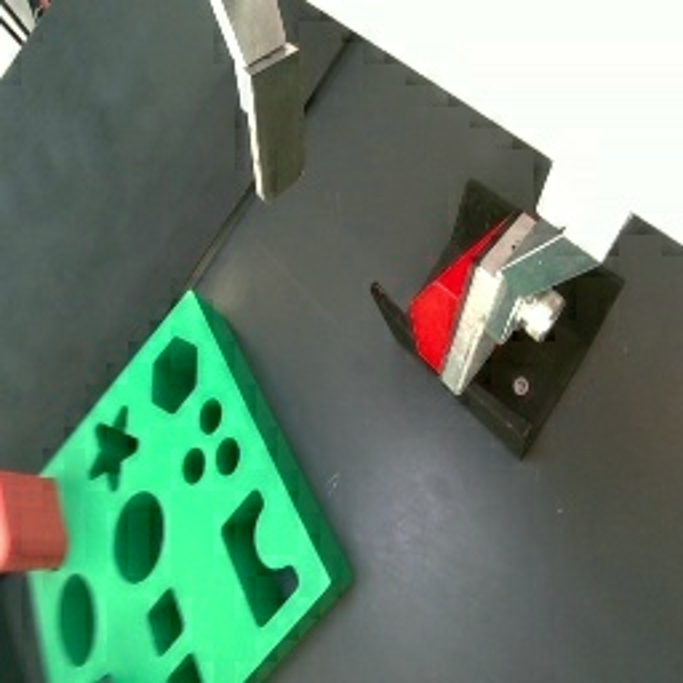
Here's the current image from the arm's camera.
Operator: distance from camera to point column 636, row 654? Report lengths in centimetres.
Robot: 24.7 centimetres.
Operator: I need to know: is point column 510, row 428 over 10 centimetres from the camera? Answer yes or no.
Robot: Yes.
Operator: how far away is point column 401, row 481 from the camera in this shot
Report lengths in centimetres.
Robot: 32.1 centimetres.
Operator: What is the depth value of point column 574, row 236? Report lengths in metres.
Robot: 0.090 metres.
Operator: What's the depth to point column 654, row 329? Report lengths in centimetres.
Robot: 28.4 centimetres.
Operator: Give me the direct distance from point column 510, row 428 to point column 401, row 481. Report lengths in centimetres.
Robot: 10.3 centimetres.
